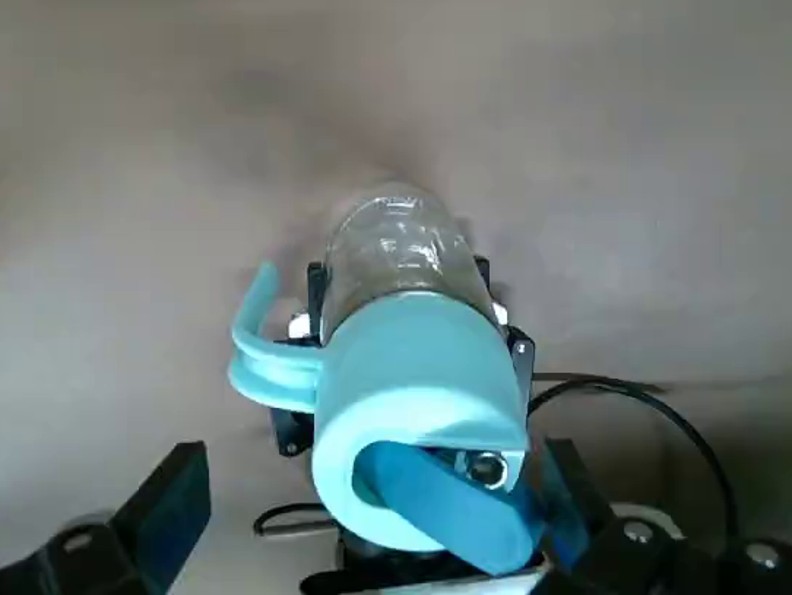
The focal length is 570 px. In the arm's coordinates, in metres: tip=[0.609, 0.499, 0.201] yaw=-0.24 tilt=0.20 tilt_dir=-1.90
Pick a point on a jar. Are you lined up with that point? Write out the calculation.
Jar: pixel (396, 243)
Where the gripper would land: (378, 444)
Error right in the image ≈ 0.002 m
Error up in the image ≈ 0.031 m
Image right, in the arm's axes = (cos(yaw), sin(yaw)) = (cos(-0.24), sin(-0.24)) = (0.971, -0.238)
Image up, in the arm's axes = (-sin(yaw), cos(yaw)) = (0.238, 0.971)
Move = error right × image right + error up × image up = 0.002 × (0.971, -0.238) + 0.031 × (0.238, 0.971) = (0.009, 0.030) m
Goal = tip + move = (0.609, 0.499) + (0.009, 0.030) = (0.618, 0.529) m
Distance to move = √(0.009² + 0.030²) = 0.031 m
Lined up (within 0.02 m)? 0.031 ≥ 0.02, so no
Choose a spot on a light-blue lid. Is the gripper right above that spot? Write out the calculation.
Light-blue lid: pixel (415, 405)
Where the gripper would land: (378, 444)
Error right in the image ≈ 0.011 m
Error up in the image ≈ 0.024 m
Image right, in the arm's axes = (cos(yaw), sin(yaw)) = (cos(-0.24), sin(-0.24)) = (0.971, -0.238)
Image up, in the arm's axes = (-sin(yaw), cos(yaw)) = (0.238, 0.971)
Move = error right × image right + error up × image up = 0.011 × (0.971, -0.238) + 0.024 × (0.238, 0.971) = (0.016, 0.021) m
Goal = tip + move = (0.609, 0.499) + (0.016, 0.021) = (0.625, 0.520) m
Distance to move = √(0.016² + 0.021²) = 0.026 m
Lined up (within 0.02 m)? 0.026 ≥ 0.02, so no
